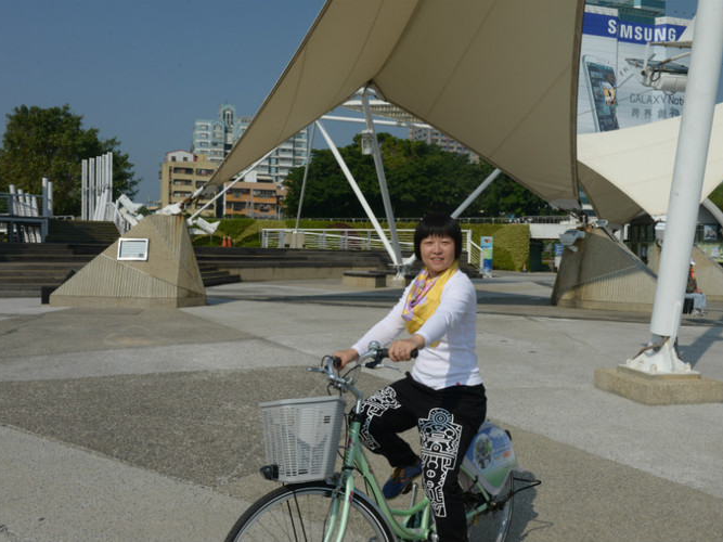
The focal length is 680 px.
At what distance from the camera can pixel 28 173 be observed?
56.8 meters

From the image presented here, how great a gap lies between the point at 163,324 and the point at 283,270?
15.2m

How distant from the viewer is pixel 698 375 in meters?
6.12

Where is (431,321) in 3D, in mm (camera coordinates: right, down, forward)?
(269, 192, 2602)

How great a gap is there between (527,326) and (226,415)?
7197 mm

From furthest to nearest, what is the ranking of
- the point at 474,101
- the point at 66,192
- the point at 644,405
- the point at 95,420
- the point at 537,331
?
the point at 66,192, the point at 474,101, the point at 537,331, the point at 644,405, the point at 95,420

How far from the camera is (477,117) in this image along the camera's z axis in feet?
47.7

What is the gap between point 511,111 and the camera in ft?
44.7

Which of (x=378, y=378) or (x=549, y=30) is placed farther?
(x=549, y=30)

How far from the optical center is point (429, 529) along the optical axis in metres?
2.80

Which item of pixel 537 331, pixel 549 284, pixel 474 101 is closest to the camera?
pixel 537 331

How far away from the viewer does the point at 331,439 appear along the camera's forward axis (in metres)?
2.15

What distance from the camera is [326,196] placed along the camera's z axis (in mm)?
74210

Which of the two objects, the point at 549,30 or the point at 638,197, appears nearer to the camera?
the point at 549,30

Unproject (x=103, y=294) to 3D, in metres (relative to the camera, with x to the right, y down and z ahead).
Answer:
(-4.93, 0.45, 13.08)

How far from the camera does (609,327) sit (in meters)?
11.6

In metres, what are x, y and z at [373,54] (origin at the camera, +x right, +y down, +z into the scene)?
(0.24, -4.32, 13.63)

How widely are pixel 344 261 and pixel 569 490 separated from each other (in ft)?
80.7

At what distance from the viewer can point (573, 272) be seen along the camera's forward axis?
15629 mm

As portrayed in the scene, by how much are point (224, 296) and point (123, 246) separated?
3.76m

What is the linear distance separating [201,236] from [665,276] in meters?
54.3

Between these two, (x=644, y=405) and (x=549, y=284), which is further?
(x=549, y=284)

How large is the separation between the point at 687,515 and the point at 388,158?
3006 inches
